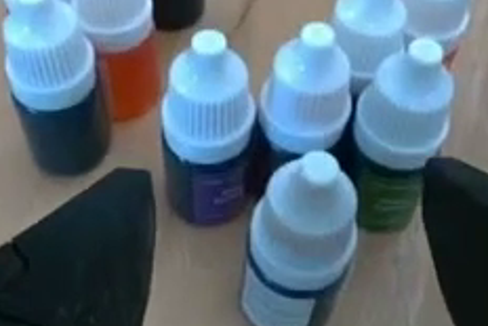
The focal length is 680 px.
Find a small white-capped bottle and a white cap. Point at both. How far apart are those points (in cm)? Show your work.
Small white-capped bottle: at (303, 234), depth ≈ 10.4 cm
White cap: at (207, 104), depth ≈ 11.9 cm
Offset in the image plane ≈ 2.4 cm
Depth offset = 11.9 - 10.4 = 1.5 cm
Total distance = √(offset in the image plane² + depth offset²) = √(2.4² + 1.5²) = 2.8 cm
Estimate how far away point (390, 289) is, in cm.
13.8
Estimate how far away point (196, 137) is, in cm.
12.4
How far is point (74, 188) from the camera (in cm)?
15.3
